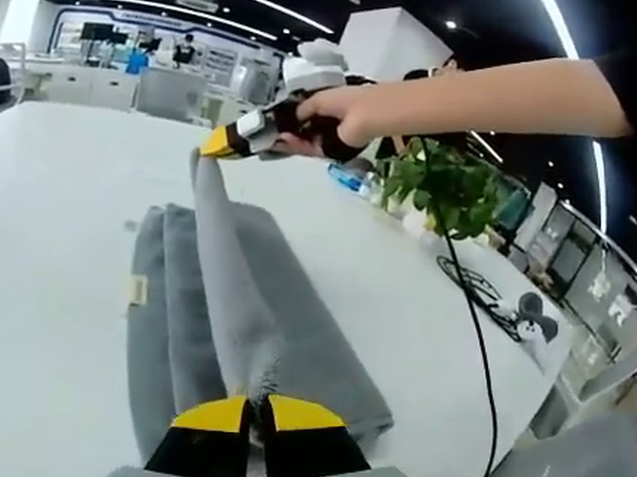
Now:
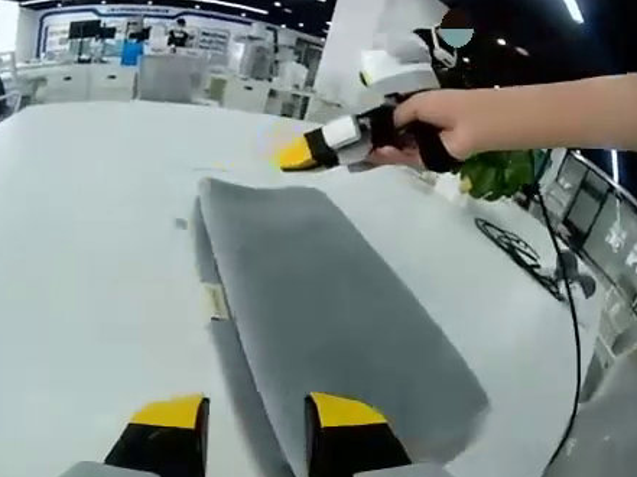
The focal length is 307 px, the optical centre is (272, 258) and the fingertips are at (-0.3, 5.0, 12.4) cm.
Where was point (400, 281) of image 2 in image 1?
[323, 300]
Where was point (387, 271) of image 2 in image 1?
[313, 290]
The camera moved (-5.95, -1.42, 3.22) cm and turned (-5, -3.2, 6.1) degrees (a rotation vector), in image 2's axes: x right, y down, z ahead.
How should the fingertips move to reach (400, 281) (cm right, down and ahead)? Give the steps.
Match in image 1: (323, 300)
Lens distortion: too large to triangulate
Depth ≈ 31.4 cm
Right of the camera ≈ 14.1 cm
Down from the camera ≈ 2.5 cm
Offset = (right, down, depth) - fingertips = (14.1, 2.5, 31.4) - (-0.3, 5.0, 12.4) = (14.4, -2.5, 19.0) cm
Would the fingertips close on that exact spot? no
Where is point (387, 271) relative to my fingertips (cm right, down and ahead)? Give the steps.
Match in image 1: (313, 290)
Lens distortion: too large to triangulate
Depth ≈ 32.6 cm
Right of the camera ≈ 13.0 cm
Down from the camera ≈ 1.4 cm
Offset = (right, down, depth) - fingertips = (13.0, 1.4, 32.6) - (-0.3, 5.0, 12.4) = (13.3, -3.6, 20.2) cm
Would the fingertips close on that exact spot? no
